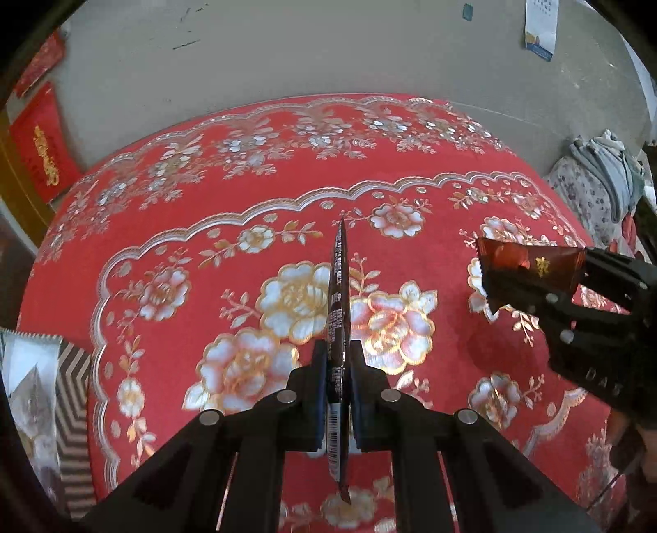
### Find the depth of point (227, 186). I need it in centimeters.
22.4 cm

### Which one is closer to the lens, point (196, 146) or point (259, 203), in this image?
point (259, 203)

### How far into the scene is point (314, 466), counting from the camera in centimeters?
11.1 cm

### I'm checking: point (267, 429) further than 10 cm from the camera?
no

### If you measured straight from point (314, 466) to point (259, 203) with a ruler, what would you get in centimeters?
20.6 cm

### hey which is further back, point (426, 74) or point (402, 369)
point (426, 74)

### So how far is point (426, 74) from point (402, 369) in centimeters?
58.9 cm

